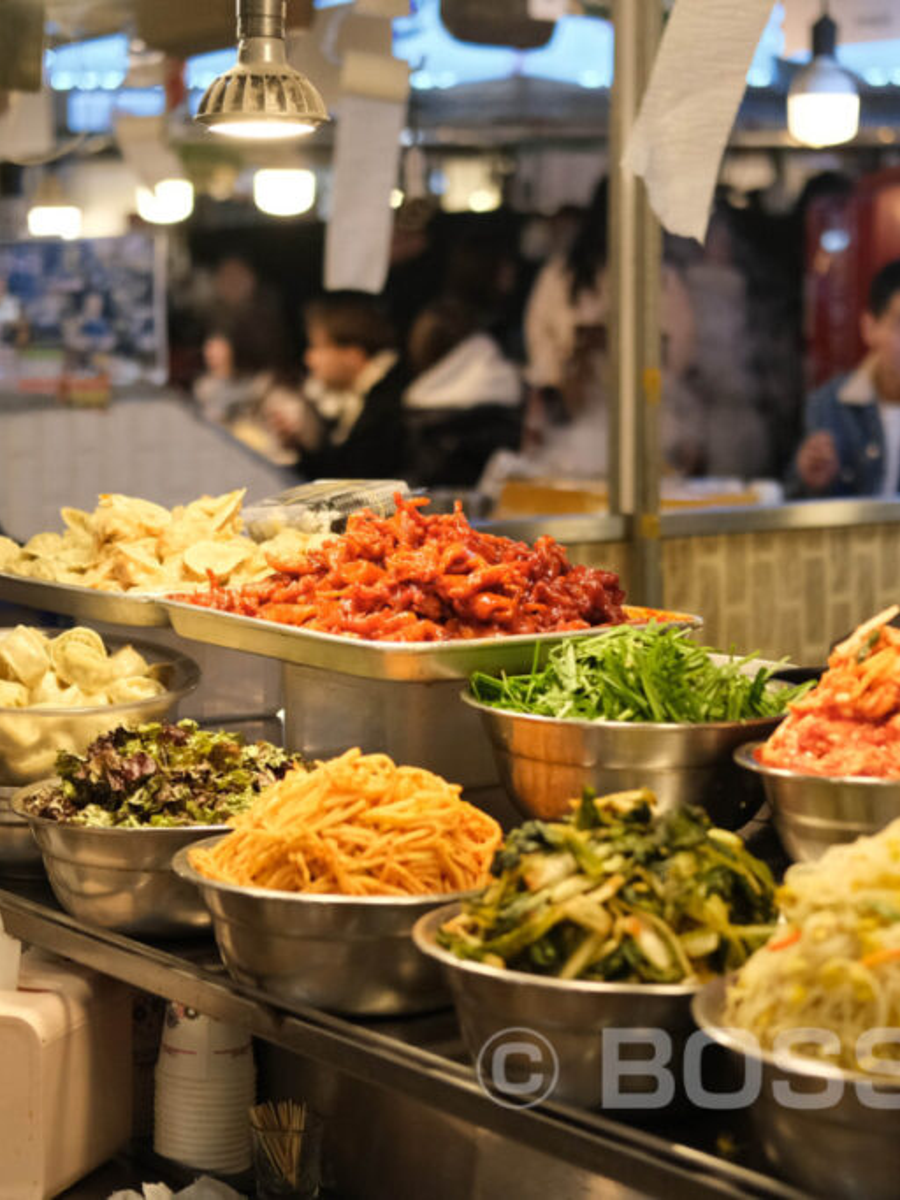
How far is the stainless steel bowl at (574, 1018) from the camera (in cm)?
170.2
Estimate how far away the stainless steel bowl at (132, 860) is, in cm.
237.9
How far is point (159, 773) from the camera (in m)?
2.49
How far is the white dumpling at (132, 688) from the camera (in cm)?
290.2
